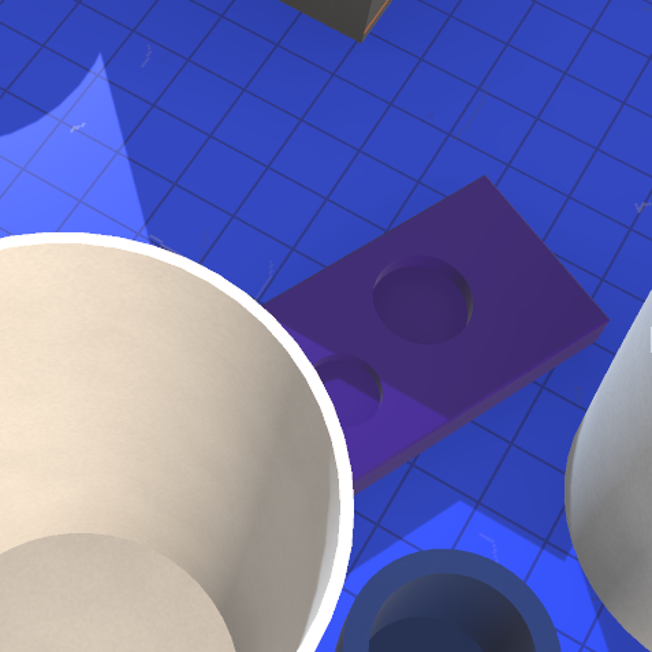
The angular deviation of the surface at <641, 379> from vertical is 2 deg.
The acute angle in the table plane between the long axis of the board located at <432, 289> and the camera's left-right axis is 36 deg.
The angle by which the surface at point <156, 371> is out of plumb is 1 deg.
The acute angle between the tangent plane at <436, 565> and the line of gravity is 90 deg.
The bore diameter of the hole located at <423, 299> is 2 centimeters.
